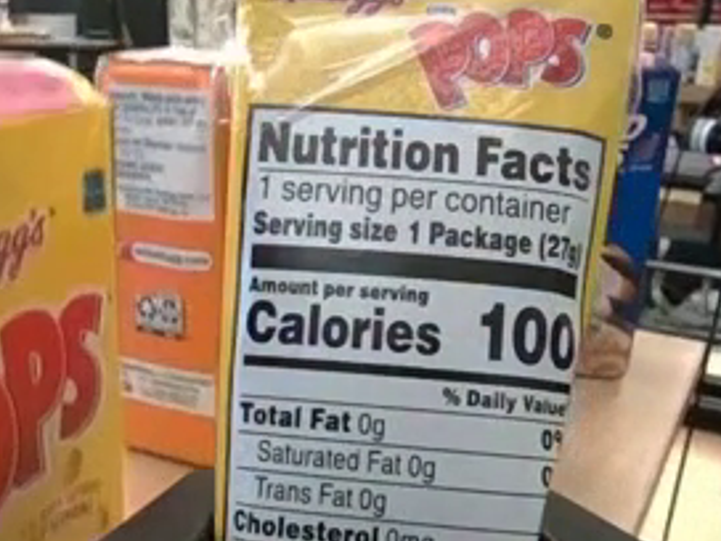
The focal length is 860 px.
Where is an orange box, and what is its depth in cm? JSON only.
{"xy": [163, 86], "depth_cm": 23.2}
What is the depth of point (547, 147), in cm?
7.9
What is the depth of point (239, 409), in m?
0.082
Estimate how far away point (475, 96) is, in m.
0.079
